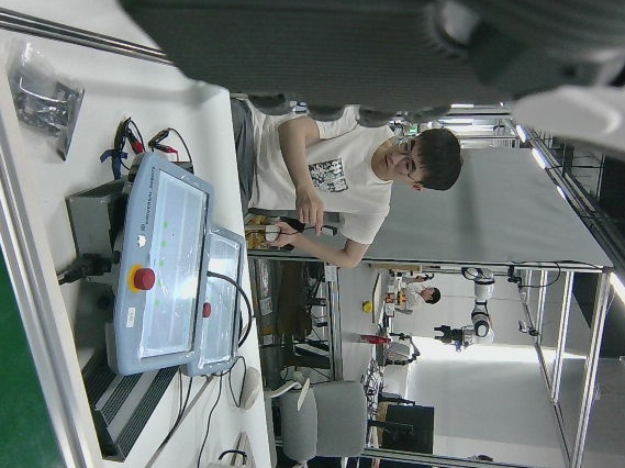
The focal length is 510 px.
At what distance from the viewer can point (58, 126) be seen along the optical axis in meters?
0.655

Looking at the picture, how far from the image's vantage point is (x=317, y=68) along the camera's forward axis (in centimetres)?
9.0

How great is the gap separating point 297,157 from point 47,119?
75.5cm

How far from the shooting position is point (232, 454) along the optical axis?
1.167 metres

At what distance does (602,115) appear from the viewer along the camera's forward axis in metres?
0.086

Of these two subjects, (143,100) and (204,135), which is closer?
(143,100)

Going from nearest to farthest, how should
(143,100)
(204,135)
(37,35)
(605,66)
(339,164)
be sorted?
(605,66)
(37,35)
(143,100)
(204,135)
(339,164)

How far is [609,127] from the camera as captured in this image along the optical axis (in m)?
0.088

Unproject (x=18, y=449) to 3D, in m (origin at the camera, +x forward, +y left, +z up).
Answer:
(0.262, 0.149, -0.110)

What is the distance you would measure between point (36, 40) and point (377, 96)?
66.4 centimetres

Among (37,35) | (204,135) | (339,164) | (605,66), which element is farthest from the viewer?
(339,164)

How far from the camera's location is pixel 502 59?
0.252ft

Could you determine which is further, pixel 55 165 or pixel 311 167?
pixel 311 167

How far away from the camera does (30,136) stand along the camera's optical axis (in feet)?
2.044

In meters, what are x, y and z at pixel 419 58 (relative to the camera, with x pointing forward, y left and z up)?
(0.084, -0.018, 0.029)

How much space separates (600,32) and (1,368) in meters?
0.276

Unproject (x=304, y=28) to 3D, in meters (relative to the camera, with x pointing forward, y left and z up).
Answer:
(0.080, 0.001, 0.032)

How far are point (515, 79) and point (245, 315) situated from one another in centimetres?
111.6

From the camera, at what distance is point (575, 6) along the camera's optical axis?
0.206 ft

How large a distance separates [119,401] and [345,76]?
28.05 inches

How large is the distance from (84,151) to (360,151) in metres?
0.883

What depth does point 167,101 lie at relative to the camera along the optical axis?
915mm

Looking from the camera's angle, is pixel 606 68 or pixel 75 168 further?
pixel 75 168
